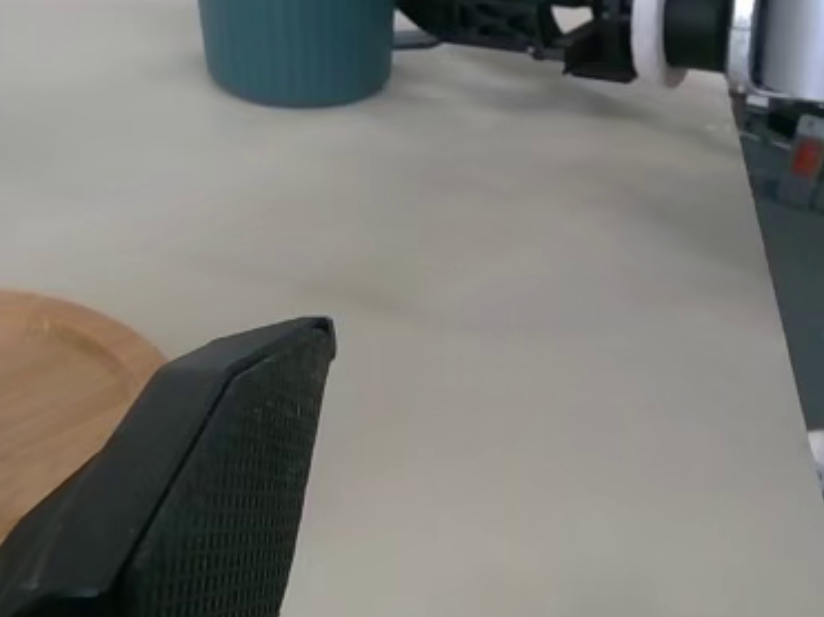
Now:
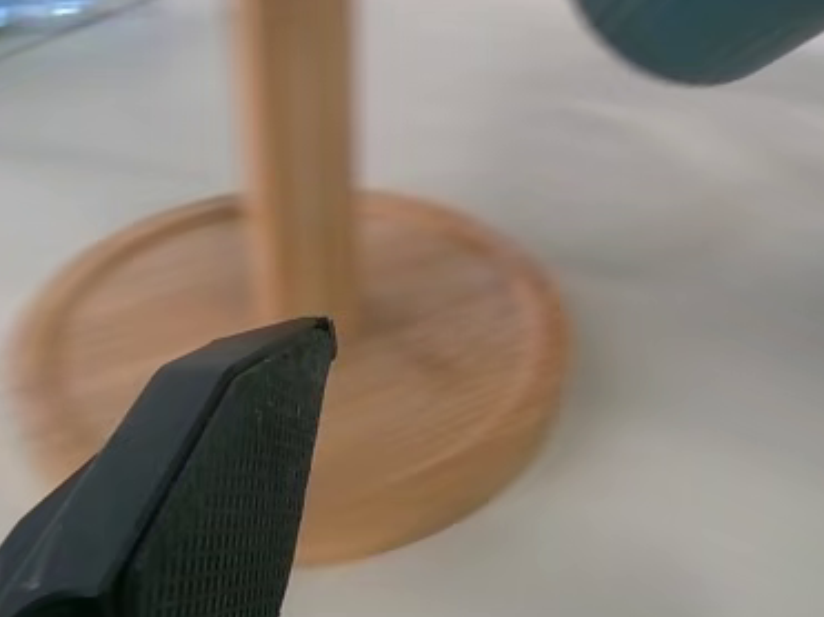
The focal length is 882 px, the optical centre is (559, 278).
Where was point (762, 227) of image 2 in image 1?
[466, 266]
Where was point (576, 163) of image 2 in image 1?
[253, 214]
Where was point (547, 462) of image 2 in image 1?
hidden
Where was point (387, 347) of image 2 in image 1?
out of view
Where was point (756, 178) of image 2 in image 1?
[464, 208]
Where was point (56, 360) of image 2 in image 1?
out of view
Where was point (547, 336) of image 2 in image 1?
hidden
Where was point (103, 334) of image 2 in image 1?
out of view
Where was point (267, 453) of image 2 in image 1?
on the gripper
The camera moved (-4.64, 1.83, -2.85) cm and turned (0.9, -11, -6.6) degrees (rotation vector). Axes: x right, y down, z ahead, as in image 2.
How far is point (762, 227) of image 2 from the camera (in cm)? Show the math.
Match in image 1: (466, 266)
Lens distortion: small
Without the rotation = (466, 266) rotated by (-0.9, 11, 6.6) degrees = (637, 279)
Disparity in x = 637 − 762 = -125 px
Pixels from centre = 637 − 559 = 78 px
Depth = (focal length × move right − pixels from centre × move ahead) ÷ disparity = (882 × (-4.64) − 78 × (-2.85)) ÷ (-125) = (-4092.48 − (-222.3)) ÷ (-125) = -3870.18 ÷ (-125) = 31.0 cm
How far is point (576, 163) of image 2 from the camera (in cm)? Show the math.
Match in image 1: (253, 214)
Lens distortion: small
Without the rotation = (253, 214) rotated by (-0.9, 11, 6.6) degrees = (441, 207)
Disparity in x = 441 − 576 = -135 px
Pixels from centre = 441 − 559 = -118 px
Depth = (focal length × move right − pixels from centre × move ahead) ÷ disparity = (882 × (-4.64) − (-118) × (-2.85)) ÷ (-135) = (-4092.48 − 336.3) ÷ (-135) = -4428.78 ÷ (-135) = 32.8 cm
